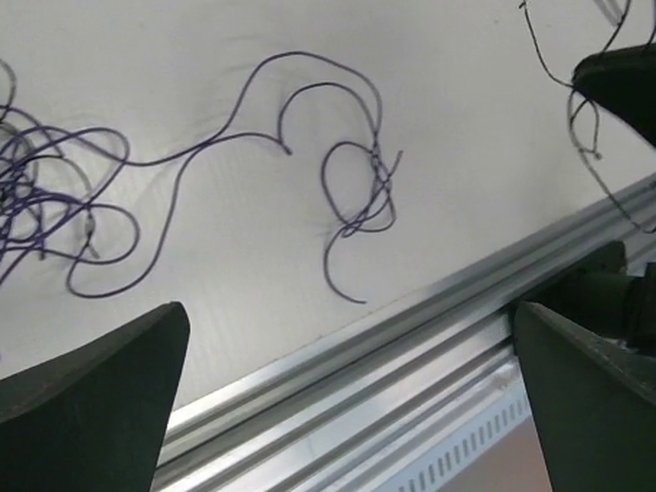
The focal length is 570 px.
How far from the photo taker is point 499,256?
0.492 m

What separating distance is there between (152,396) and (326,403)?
0.923ft

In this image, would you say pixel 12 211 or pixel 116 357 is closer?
pixel 116 357

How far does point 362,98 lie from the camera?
0.391 m

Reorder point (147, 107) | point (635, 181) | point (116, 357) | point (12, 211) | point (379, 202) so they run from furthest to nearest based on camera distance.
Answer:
1. point (635, 181)
2. point (379, 202)
3. point (147, 107)
4. point (12, 211)
5. point (116, 357)

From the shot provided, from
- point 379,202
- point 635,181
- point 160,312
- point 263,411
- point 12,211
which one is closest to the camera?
point 160,312

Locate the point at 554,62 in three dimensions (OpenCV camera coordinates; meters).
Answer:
(0.212, -0.173, 0.522)

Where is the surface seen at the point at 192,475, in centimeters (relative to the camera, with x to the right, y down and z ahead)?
(-8.4, 13.9, 33.8)

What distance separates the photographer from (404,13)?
0.409 m

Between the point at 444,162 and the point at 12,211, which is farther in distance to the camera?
the point at 444,162

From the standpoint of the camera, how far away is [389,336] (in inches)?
16.61

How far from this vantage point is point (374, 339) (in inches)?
16.23

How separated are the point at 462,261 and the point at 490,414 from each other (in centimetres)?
15.0

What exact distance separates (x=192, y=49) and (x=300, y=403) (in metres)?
0.234

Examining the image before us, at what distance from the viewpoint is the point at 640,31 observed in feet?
2.042

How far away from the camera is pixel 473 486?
1.644ft

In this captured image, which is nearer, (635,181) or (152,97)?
(152,97)

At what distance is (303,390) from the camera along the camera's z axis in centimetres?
38.0

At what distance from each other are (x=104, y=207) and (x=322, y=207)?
0.455 ft

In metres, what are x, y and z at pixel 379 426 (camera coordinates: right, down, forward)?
(0.037, 0.138, 0.423)

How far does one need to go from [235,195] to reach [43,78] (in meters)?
0.116

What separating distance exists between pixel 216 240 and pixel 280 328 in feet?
0.240

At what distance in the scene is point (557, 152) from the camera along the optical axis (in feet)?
1.750
